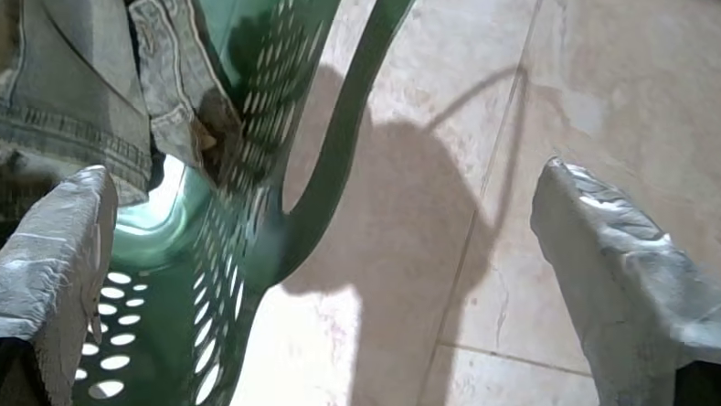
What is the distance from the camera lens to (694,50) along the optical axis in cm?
61.1

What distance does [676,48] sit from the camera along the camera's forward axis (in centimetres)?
60.6

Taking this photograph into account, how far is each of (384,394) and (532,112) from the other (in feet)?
0.981

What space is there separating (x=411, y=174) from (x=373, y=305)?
0.413ft

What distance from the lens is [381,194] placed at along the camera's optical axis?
54.1cm

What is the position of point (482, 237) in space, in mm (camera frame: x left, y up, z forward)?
(-111, -32, 573)

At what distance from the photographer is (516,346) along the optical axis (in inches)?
23.49

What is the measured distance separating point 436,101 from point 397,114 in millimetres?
39

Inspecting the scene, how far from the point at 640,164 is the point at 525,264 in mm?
150

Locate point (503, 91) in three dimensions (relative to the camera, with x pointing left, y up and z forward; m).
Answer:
(-0.128, 0.102, 0.563)

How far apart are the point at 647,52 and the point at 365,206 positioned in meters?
0.310

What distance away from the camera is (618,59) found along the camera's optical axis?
0.592 m

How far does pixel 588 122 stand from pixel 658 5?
0.129 metres

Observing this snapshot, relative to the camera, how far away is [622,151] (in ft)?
1.981

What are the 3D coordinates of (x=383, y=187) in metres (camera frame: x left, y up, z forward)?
(-0.018, 0.014, 0.540)

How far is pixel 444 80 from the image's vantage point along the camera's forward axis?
1.791 feet

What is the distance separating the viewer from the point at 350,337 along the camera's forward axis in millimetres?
548

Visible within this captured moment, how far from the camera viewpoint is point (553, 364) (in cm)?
61.0
